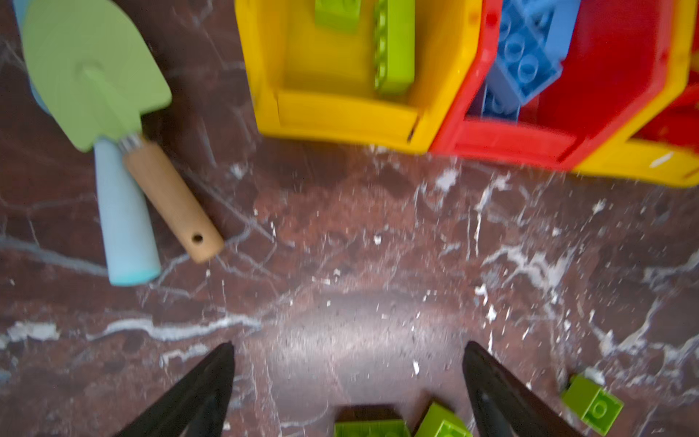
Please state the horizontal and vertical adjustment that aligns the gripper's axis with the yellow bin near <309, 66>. left 2.7 cm; up 10.0 cm
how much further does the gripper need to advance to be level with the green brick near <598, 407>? approximately 6.4 cm
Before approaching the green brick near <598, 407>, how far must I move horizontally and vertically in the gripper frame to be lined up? right 23.2 cm; down 15.9 cm
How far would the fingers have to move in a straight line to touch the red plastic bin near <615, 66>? approximately 23.7 cm
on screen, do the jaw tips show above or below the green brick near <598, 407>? above
